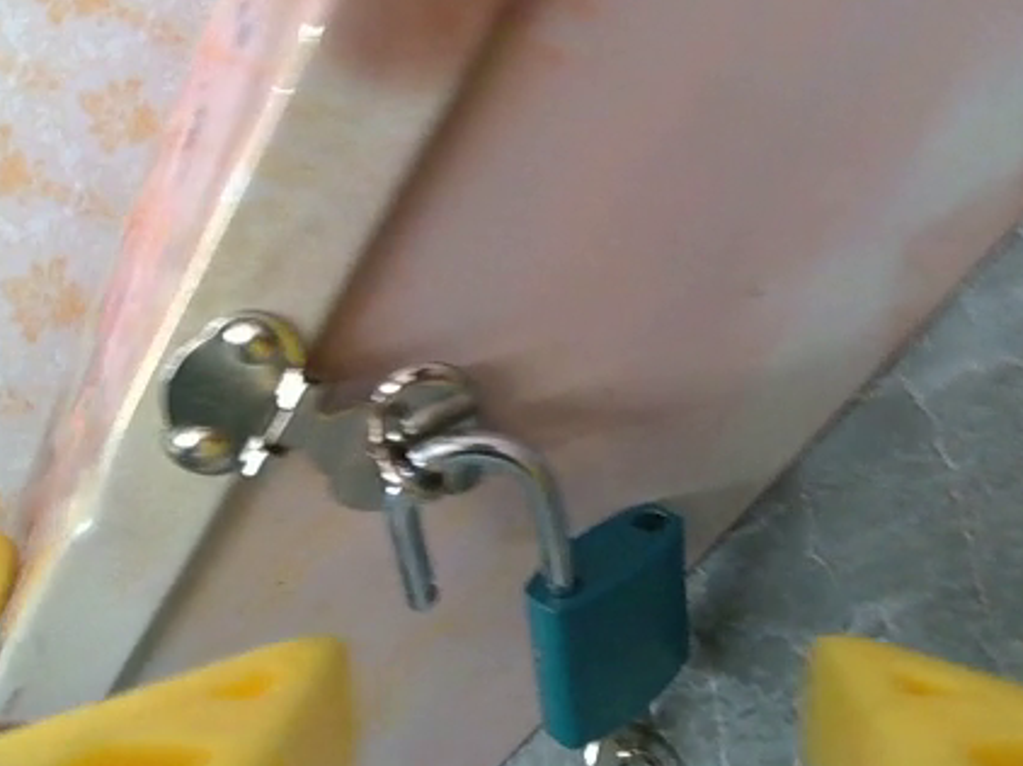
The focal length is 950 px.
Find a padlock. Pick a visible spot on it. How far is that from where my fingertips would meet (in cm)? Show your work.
Where the fingertips would meet: at (583, 680), depth ≈ 9.3 cm
Padlock: at (609, 641), depth ≈ 12.0 cm
Ahead = object depth - fingertip depth = 12.0 - 9.3 = 2.7 cm
Right of the fingertips ≈ 0.3 cm
Down from the fingertips ≈ 0.5 cm
Straight-line distance = sqrt(ahead^2 + right^2 + down^2) = sqrt(2.7^2 + 0.3^2 + 0.5^2) = 2.8 cm
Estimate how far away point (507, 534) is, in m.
0.131
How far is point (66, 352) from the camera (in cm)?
64.0
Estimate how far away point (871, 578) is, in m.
0.119
